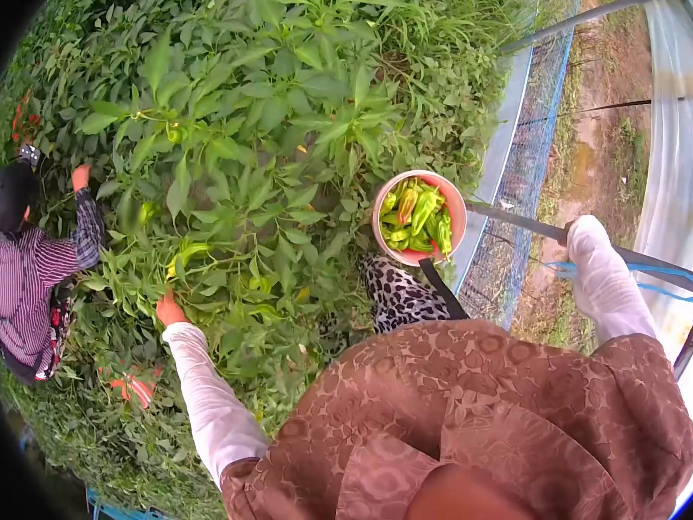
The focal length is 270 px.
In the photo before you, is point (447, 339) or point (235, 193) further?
point (235, 193)

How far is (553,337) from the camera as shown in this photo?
2.167 metres

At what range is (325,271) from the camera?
0.640 meters

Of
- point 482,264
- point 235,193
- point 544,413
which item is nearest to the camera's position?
point 544,413

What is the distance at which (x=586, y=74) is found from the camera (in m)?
1.339

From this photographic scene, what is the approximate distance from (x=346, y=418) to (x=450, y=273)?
0.855 meters

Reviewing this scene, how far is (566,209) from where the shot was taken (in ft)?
6.292

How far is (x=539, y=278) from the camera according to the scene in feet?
6.408

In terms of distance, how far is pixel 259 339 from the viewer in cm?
64.5

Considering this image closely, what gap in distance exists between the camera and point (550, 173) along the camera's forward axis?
56.21 inches

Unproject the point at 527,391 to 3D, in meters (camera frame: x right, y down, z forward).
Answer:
(0.149, 0.116, 0.167)

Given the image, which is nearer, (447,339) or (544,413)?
(544,413)

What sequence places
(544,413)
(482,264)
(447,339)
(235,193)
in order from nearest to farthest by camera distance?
(544,413) < (447,339) < (235,193) < (482,264)

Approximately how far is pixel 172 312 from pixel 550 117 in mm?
2231

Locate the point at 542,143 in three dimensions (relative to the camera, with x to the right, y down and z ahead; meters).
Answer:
(1.319, -0.782, 1.313)

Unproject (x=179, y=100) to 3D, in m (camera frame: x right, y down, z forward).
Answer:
(-0.379, -0.334, 0.418)

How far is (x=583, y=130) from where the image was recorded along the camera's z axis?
1.572 metres

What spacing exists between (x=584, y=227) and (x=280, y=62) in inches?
24.39

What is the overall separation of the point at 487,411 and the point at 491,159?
1084 mm

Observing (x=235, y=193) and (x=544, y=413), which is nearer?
(x=544, y=413)

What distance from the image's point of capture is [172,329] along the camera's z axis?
406mm

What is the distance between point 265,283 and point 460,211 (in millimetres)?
672

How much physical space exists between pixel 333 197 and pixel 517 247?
4.395ft
